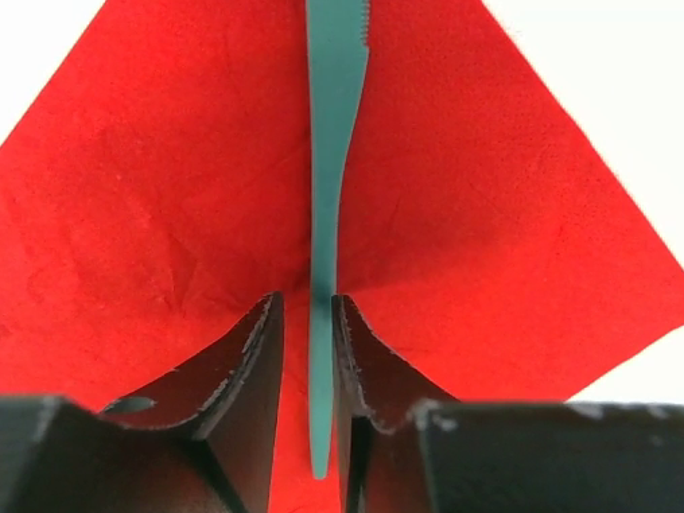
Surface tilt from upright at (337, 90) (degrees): 89
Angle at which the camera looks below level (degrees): 55
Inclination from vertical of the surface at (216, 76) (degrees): 89
